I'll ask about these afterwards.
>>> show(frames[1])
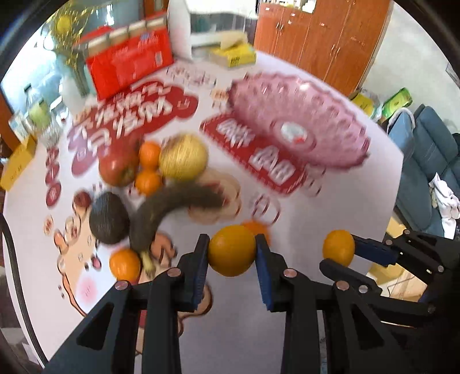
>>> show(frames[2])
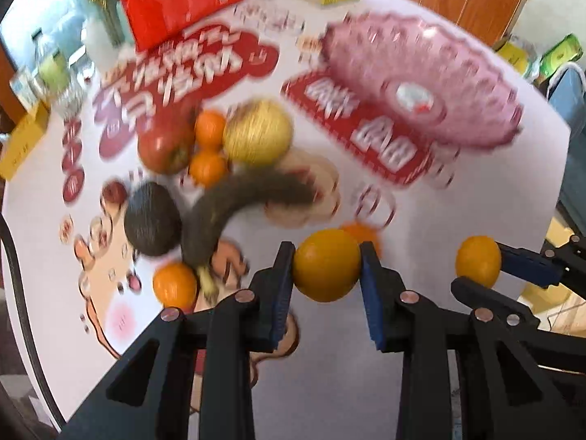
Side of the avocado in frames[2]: left.
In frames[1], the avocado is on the left.
